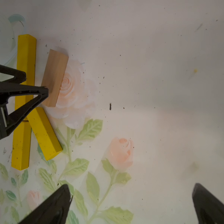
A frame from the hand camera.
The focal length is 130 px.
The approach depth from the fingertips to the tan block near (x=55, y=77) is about 0.17 m.
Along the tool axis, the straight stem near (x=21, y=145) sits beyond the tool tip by 0.13 m.
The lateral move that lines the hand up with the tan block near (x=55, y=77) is 0.14 m to the left.
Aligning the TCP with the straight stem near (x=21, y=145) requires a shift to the left.
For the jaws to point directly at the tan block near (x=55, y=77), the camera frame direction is up.
